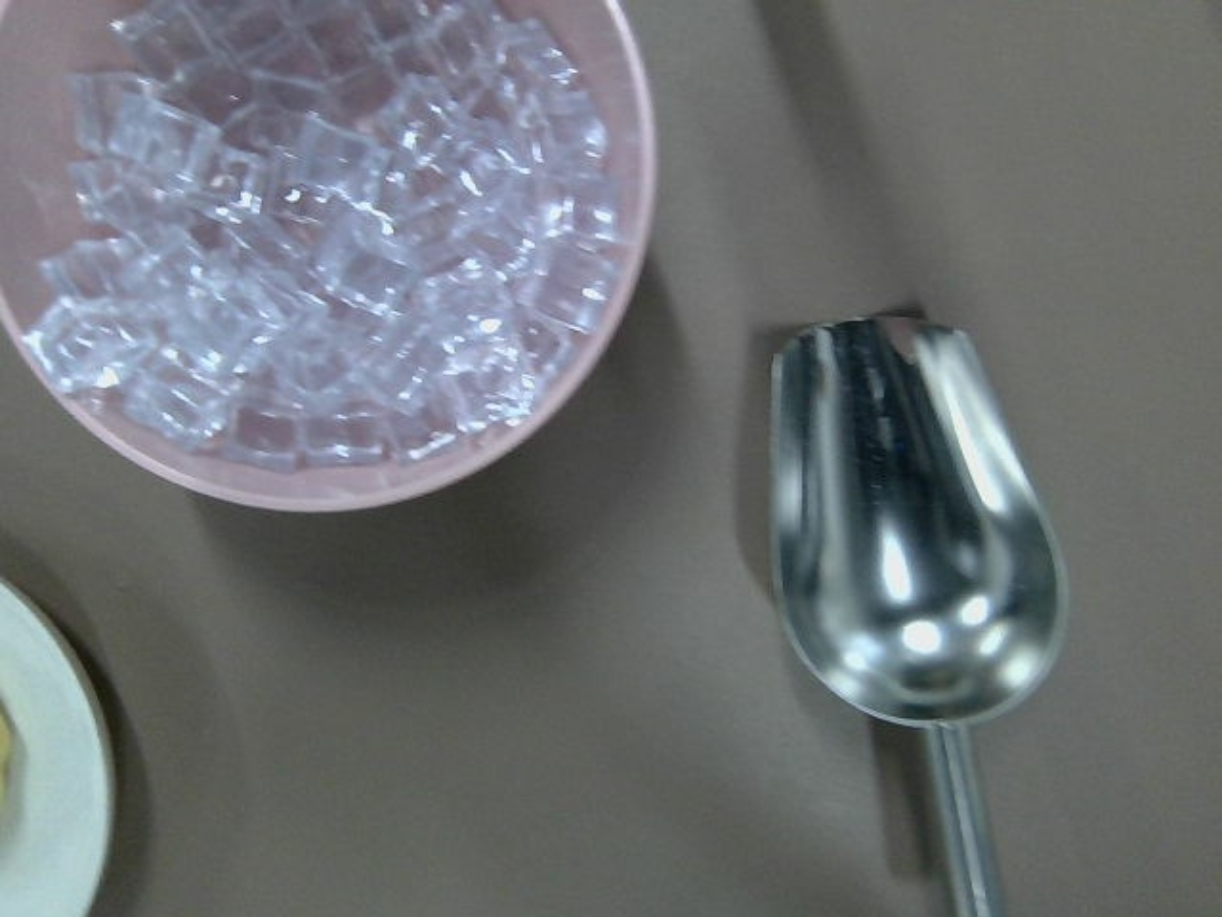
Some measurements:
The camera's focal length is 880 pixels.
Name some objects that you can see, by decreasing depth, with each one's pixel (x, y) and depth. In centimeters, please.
white plate: [58, 807], 35.1 cm
metal ice scoop: [917, 570], 31.4 cm
clear ice cube: [294, 94], 30.4 cm
clear ice cube: [327, 157], 30.3 cm
clear ice cube: [340, 31], 30.2 cm
clear ice cube: [214, 90], 29.9 cm
clear ice cube: [233, 184], 29.8 cm
clear ice cube: [172, 144], 29.2 cm
clear ice cube: [115, 193], 28.4 cm
clear ice cube: [98, 96], 28.3 cm
clear ice cube: [426, 423], 28.1 cm
clear ice cube: [350, 434], 28.1 cm
clear ice cube: [264, 432], 27.6 cm
clear ice cube: [573, 285], 27.5 cm
clear ice cube: [88, 270], 27.4 cm
clear ice cube: [188, 407], 27.1 cm
pink bowl: [42, 42], 27.1 cm
clear ice cube: [79, 346], 26.4 cm

